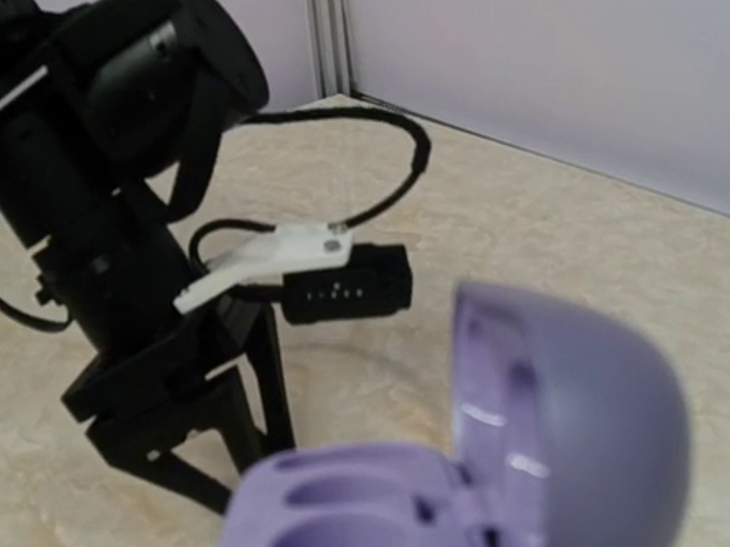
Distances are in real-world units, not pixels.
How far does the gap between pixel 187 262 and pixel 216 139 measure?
0.219ft

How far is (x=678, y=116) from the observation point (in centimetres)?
66.2

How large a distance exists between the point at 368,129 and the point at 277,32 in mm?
194

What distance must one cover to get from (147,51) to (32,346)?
0.316 meters

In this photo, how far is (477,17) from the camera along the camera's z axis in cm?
79.7

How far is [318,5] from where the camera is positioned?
3.128ft

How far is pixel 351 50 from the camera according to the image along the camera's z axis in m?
0.983

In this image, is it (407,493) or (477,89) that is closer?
(407,493)

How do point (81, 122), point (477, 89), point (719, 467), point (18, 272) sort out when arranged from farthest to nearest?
point (477, 89) → point (18, 272) → point (719, 467) → point (81, 122)

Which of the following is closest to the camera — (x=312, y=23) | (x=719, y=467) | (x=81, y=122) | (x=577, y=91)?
(x=81, y=122)

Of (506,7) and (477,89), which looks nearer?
(506,7)

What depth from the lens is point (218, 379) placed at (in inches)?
13.06

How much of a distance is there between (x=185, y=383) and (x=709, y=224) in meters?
0.439

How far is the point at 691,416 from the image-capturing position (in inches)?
16.91

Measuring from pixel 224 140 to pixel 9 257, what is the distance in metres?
0.276

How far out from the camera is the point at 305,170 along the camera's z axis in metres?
0.768

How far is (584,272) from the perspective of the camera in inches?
22.34

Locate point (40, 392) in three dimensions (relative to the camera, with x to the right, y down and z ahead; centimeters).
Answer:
(-20.0, 7.5, 49.8)

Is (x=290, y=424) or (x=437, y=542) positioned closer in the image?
(x=437, y=542)

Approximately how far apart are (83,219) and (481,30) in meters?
0.570

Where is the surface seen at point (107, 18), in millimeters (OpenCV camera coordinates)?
(-94, -93, 293)

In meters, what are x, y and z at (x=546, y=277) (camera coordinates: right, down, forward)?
(0.123, 0.003, 0.567)

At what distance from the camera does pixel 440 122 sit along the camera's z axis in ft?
2.887
